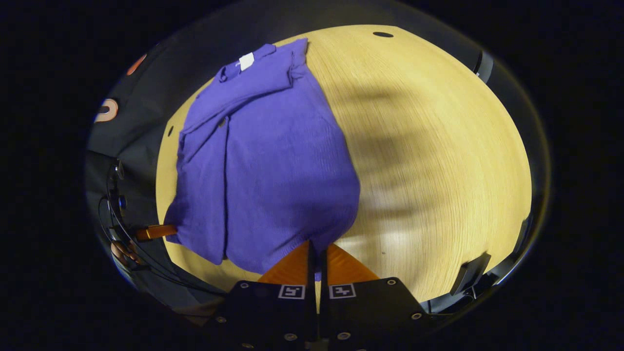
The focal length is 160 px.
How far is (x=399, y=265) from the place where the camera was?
128 millimetres

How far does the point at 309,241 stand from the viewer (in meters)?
0.143

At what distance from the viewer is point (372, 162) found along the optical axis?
15.6 centimetres

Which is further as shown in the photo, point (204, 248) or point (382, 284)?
point (204, 248)

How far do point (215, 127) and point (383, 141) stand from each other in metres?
0.280

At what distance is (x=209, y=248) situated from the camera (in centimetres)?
20.1

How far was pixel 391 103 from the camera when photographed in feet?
0.519

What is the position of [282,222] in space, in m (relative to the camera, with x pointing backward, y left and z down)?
(-0.168, 0.035, 0.055)

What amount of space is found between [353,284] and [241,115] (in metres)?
0.283

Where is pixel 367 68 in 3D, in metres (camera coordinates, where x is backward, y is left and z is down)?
(-0.178, -0.088, -0.202)

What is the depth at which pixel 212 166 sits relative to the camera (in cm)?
22.2

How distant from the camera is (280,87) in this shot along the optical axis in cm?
19.8

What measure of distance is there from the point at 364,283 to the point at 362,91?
23.3 cm

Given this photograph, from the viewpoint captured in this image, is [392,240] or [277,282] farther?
[392,240]

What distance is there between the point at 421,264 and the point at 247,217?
22.7 centimetres

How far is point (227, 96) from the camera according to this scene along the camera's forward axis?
9.42 inches

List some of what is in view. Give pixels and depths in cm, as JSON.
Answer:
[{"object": "table", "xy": [438, 161], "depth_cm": 13.1}, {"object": "garment", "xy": [273, 165], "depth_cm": 18.5}]

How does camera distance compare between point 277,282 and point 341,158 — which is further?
point 341,158
